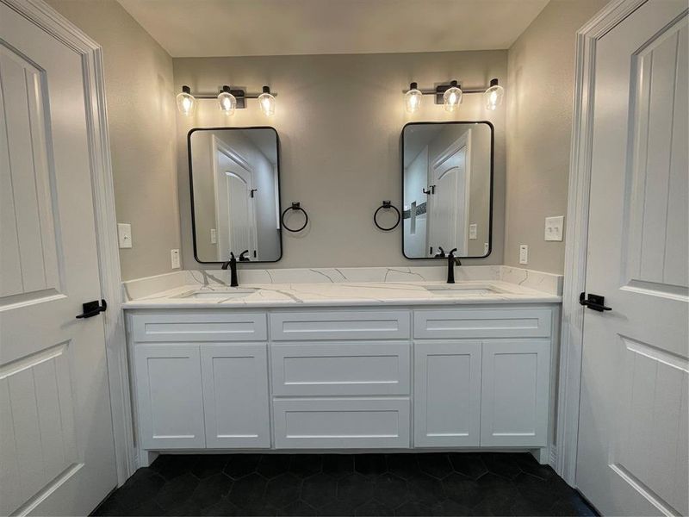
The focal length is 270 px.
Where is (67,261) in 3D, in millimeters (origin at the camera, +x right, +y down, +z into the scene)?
(-1142, 12, 1121)

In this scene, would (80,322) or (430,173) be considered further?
(430,173)

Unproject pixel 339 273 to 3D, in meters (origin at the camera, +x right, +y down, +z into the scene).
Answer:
(-0.03, 0.10, 1.86)

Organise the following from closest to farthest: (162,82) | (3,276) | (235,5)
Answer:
(3,276)
(235,5)
(162,82)

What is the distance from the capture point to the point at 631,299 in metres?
1.04

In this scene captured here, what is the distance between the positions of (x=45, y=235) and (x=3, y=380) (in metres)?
0.52

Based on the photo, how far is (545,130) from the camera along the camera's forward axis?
56.9 inches

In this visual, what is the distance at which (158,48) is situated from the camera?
1.67 metres

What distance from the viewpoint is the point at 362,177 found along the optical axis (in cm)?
184

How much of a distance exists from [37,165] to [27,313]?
1.80ft

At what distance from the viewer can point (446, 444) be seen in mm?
1404

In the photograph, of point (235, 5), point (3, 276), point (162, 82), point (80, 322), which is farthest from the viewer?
point (162, 82)

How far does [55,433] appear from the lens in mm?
1085

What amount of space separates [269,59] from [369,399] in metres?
2.15

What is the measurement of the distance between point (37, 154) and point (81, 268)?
0.46 meters

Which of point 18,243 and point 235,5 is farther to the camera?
point 235,5

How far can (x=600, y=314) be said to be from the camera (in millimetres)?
1168

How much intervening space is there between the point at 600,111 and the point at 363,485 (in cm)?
200

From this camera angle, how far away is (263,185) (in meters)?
1.83

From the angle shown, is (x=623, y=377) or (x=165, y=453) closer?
(x=623, y=377)

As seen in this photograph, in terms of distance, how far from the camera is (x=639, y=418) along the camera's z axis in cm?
103

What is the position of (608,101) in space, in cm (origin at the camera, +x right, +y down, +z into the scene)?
(108, -64, 111)

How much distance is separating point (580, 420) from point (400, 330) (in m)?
0.93
